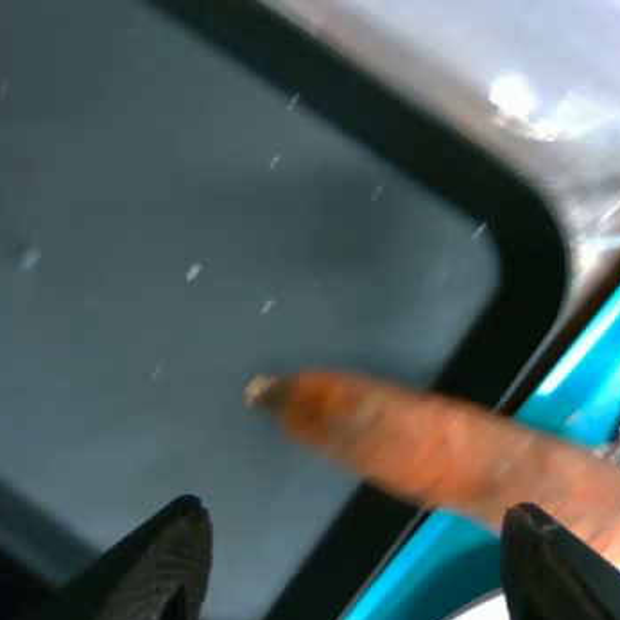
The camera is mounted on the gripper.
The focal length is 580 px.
Give the straight-line distance between the black tray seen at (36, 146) and the tool tip. (Unit: inches)
6.2 inches.
